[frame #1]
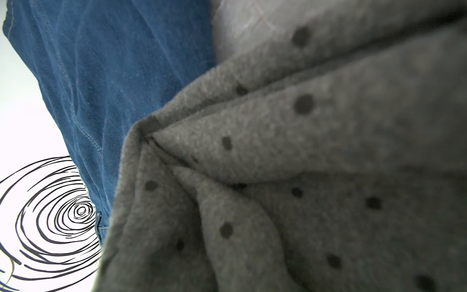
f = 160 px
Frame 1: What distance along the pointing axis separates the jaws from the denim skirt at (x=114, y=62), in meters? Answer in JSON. {"value_m": 0.054}
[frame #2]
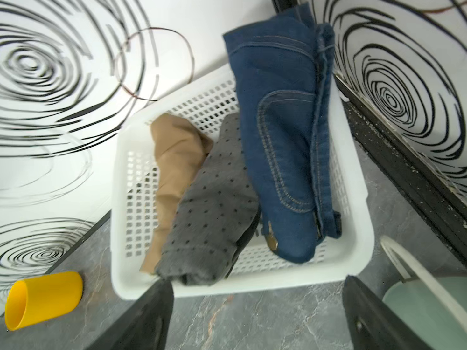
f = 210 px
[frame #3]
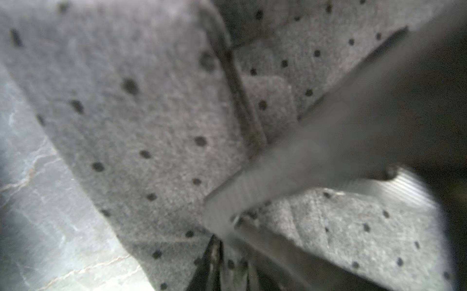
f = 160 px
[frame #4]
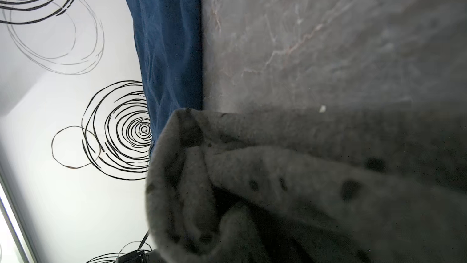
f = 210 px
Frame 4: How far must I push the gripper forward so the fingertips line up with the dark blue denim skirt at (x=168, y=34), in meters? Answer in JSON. {"value_m": 0.139}
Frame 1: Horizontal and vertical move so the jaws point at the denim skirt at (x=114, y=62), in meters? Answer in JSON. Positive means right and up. {"right_m": -0.076, "up_m": 0.085}
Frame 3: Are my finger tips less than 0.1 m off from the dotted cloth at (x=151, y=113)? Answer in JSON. {"value": true}
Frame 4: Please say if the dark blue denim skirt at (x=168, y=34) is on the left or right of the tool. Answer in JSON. {"value": "left"}
